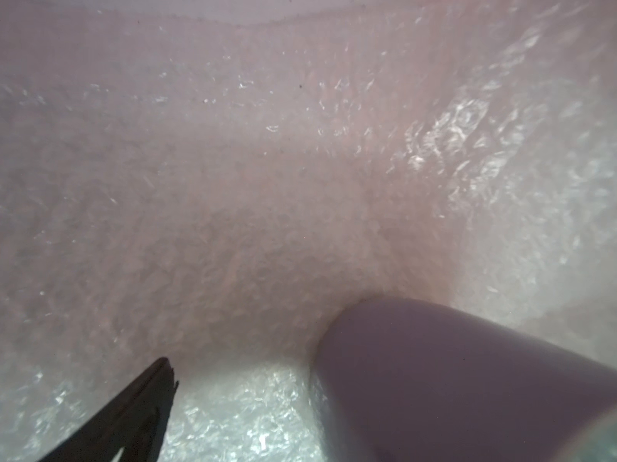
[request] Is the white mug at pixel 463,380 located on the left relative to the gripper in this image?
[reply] no
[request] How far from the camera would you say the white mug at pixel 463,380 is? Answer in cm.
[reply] 7.6 cm
